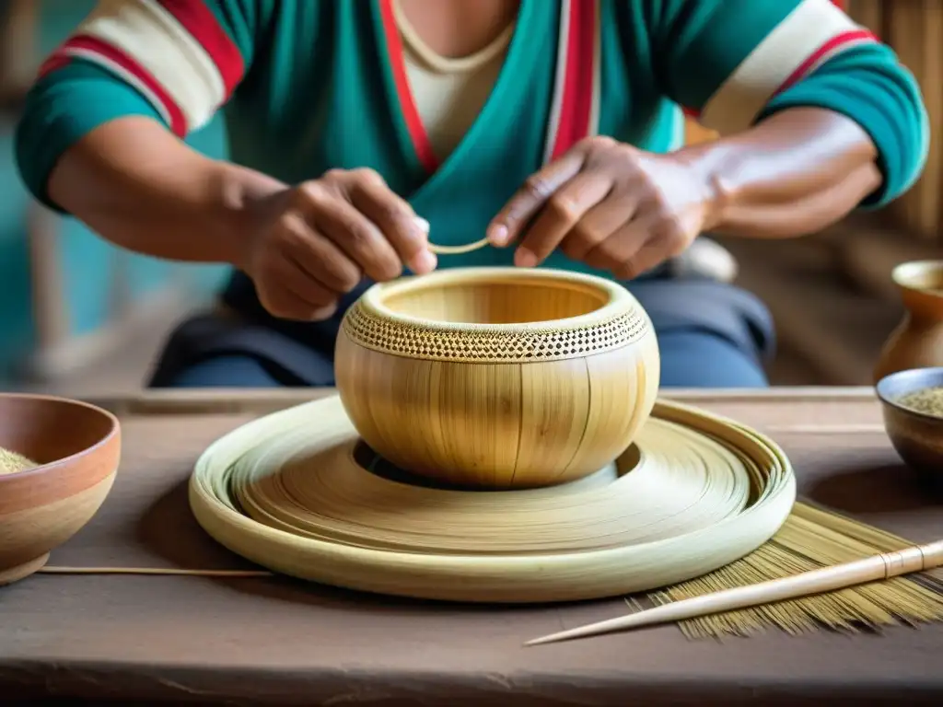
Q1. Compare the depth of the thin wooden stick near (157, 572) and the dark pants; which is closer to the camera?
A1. The thin wooden stick.

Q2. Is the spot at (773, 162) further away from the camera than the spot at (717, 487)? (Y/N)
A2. Y.

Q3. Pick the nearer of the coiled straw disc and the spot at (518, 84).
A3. The coiled straw disc.

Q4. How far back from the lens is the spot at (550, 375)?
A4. 952 millimeters.

